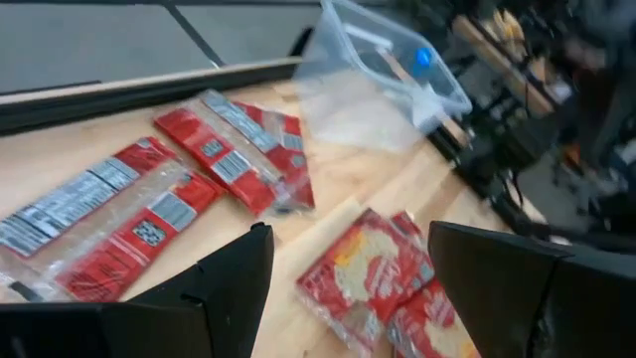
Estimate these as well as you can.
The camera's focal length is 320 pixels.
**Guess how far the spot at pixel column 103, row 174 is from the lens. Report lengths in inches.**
12.0 in

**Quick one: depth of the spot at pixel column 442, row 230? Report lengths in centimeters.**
9.9 cm

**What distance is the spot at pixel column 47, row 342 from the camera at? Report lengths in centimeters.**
3.7 cm

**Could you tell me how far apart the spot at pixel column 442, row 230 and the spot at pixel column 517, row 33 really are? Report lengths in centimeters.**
248.6 cm

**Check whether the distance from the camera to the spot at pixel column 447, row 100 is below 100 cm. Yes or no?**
yes

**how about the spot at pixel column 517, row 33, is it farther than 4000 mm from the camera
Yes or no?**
no

